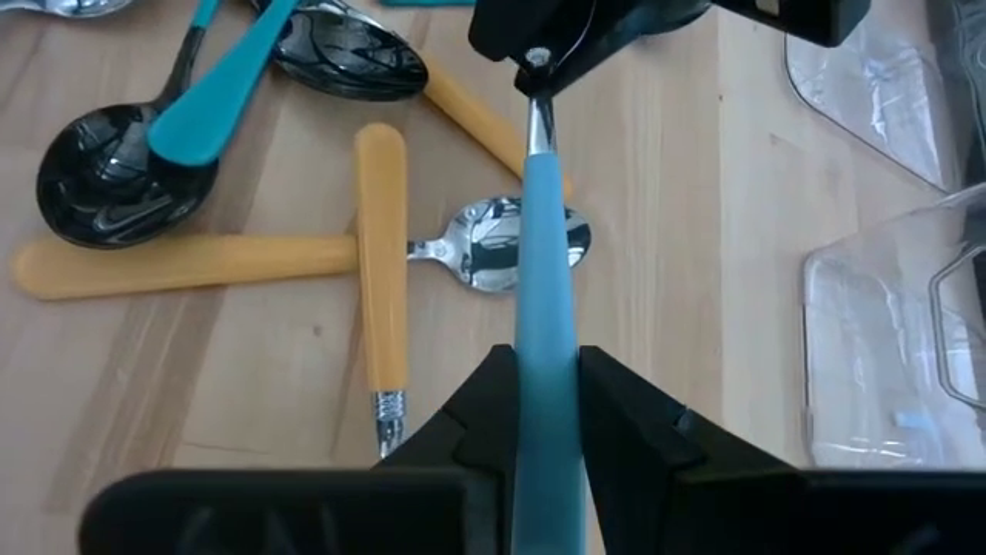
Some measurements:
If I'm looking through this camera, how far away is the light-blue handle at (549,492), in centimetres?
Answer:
roughly 9 centimetres
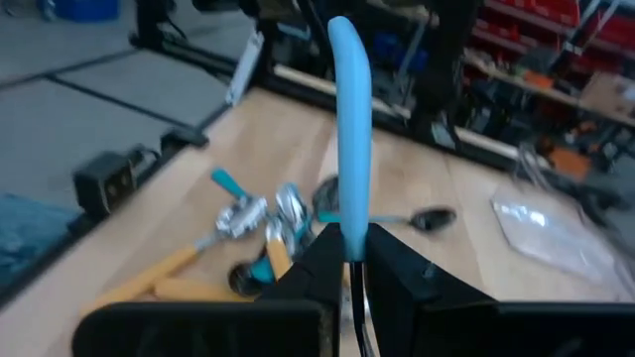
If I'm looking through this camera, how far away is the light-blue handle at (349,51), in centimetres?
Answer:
roughly 11 centimetres
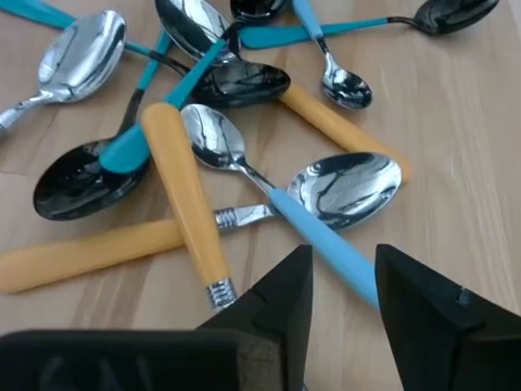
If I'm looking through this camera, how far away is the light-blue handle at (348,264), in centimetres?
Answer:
roughly 16 centimetres
